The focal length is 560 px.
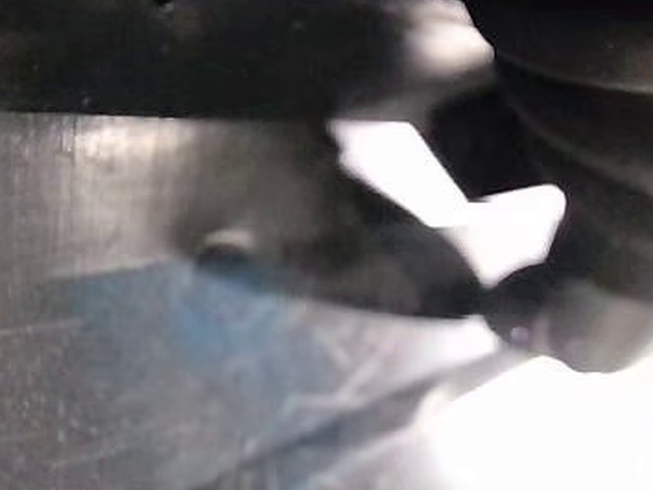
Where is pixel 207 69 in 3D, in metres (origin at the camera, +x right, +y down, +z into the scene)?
(-0.016, -0.024, 0.078)

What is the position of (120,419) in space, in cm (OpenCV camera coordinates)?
(-3.0, 2.5, 7.7)

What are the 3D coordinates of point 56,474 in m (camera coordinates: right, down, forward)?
(-0.036, 0.031, 0.070)

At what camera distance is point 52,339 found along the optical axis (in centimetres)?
7.0

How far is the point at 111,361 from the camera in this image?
7.6 cm

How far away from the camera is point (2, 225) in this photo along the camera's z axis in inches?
2.60

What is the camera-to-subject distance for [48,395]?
2.74 inches

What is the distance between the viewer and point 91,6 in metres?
0.06

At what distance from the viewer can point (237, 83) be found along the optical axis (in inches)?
3.34

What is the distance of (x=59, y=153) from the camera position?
0.07m

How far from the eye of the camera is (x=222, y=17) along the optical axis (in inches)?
2.71

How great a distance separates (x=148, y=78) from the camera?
7.5 cm
